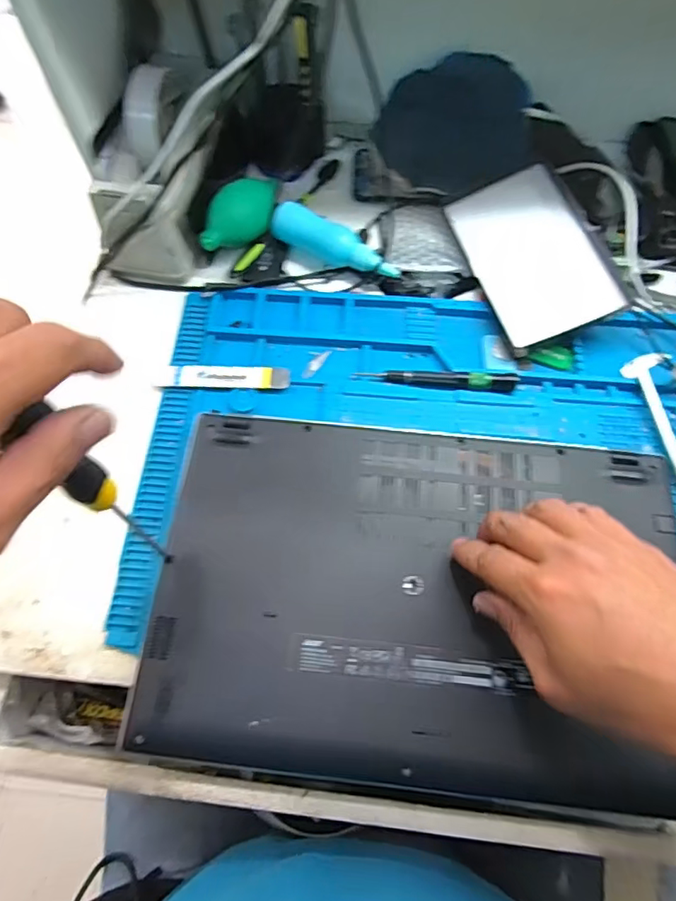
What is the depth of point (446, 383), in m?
0.430
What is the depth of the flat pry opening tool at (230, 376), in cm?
44.8
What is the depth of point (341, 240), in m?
0.474
